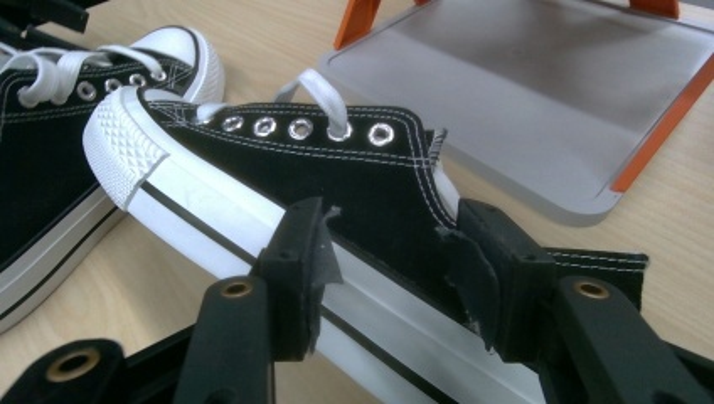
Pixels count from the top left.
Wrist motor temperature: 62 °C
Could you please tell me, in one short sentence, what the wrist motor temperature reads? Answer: The wrist motor temperature reads 62 °C.
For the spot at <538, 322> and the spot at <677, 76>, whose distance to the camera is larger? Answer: The spot at <677, 76>.
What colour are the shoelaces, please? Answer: White
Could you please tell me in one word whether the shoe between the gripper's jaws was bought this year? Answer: Unknown
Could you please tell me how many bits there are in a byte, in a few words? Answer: Eight bits
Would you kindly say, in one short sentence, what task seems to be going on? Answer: The gripper seems to be picking up or moving a shoe on the table.
